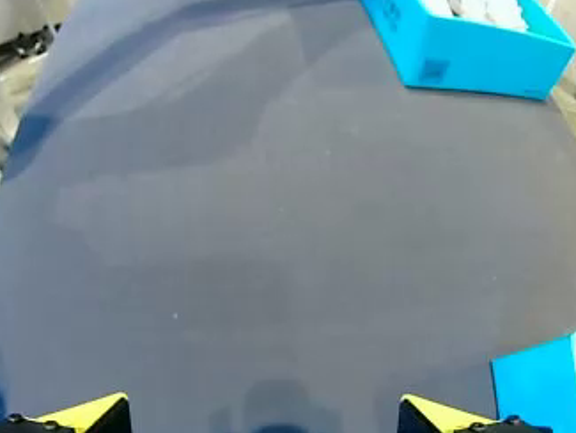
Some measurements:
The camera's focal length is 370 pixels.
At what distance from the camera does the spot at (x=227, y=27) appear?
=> 61.2 centimetres
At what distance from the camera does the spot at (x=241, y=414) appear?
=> 32.8 centimetres
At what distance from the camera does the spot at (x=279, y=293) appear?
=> 38.7 centimetres
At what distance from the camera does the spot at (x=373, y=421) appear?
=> 32.6 centimetres
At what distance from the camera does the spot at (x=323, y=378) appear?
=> 34.7 centimetres
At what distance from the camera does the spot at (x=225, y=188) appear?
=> 44.7 centimetres
